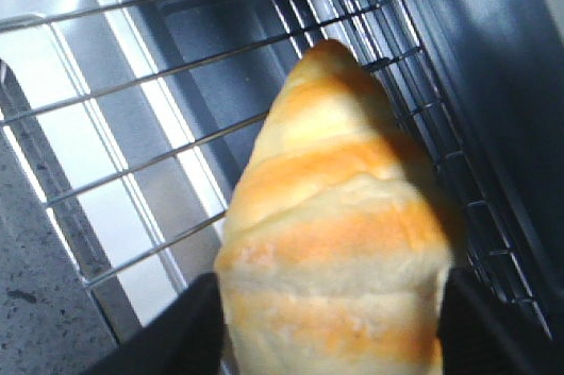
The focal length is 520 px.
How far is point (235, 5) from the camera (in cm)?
23.2
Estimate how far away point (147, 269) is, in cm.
17.9
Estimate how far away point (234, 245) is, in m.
0.133
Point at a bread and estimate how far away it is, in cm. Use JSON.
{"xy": [342, 240], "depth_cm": 13.0}
